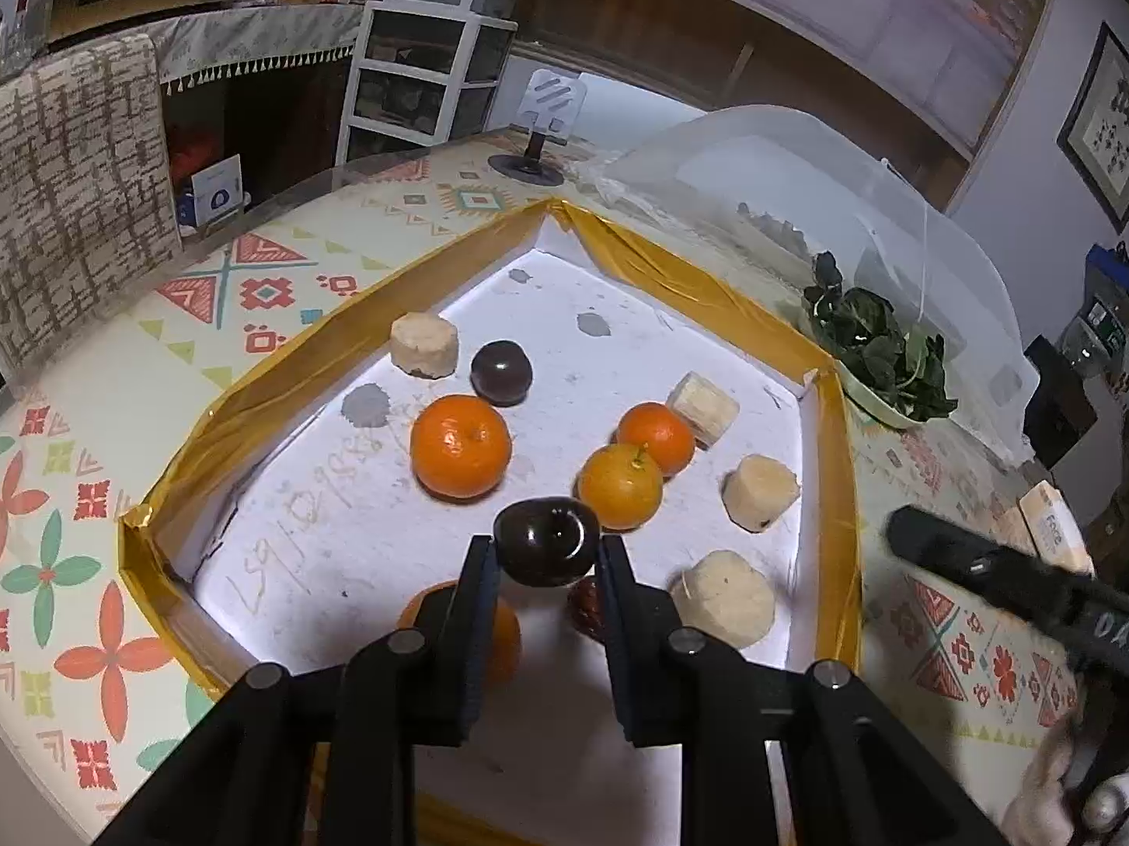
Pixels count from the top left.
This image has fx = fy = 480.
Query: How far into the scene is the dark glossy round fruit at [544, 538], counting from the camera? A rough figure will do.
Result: I'd say 11 centimeters.
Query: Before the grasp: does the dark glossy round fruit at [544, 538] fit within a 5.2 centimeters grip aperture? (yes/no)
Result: yes
